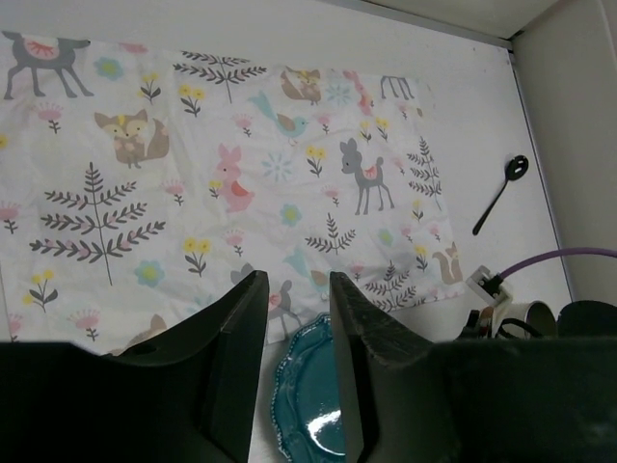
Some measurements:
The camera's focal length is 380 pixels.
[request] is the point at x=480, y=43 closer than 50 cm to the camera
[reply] No
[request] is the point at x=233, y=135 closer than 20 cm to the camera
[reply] No
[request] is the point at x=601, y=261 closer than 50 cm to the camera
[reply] No
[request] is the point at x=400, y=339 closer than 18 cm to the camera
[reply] Yes
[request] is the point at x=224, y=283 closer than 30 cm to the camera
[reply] No
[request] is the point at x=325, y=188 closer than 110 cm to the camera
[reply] Yes
